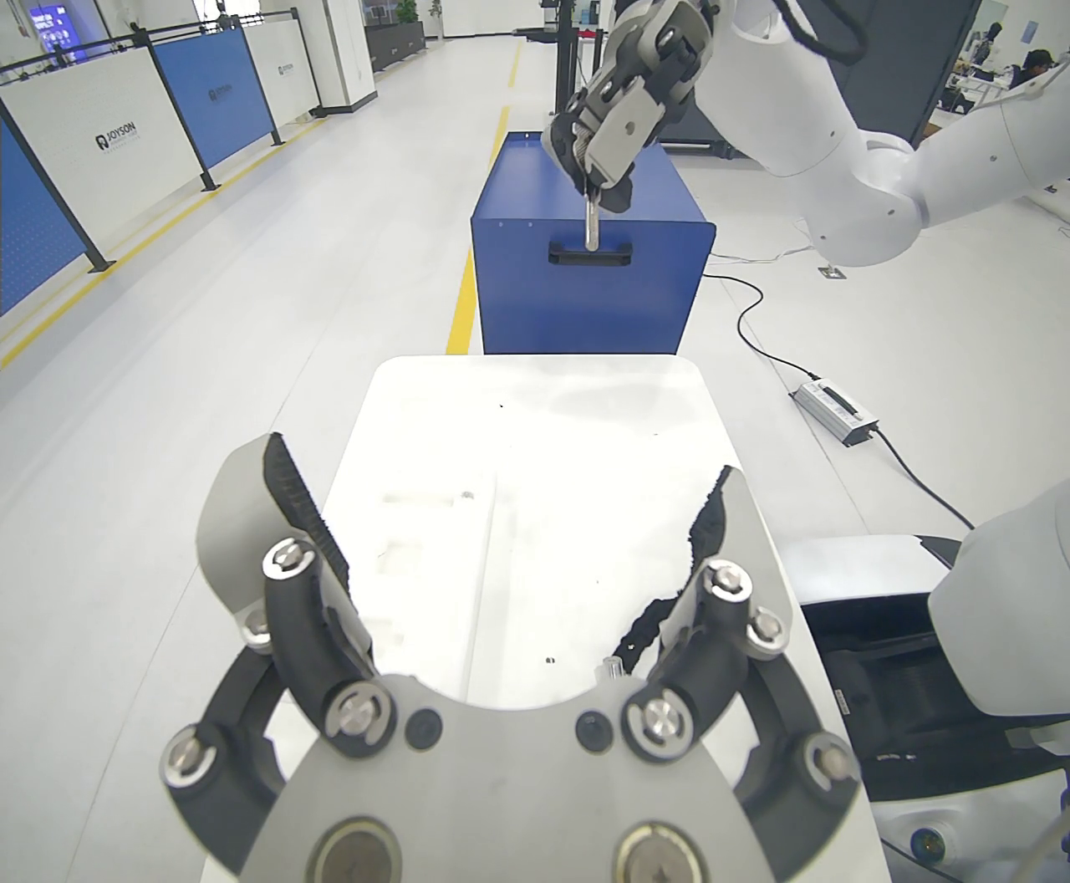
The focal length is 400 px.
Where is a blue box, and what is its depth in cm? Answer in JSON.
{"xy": [537, 304], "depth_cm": 75.4}
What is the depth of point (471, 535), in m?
0.487
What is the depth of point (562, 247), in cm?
67.3
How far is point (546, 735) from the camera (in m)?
0.057
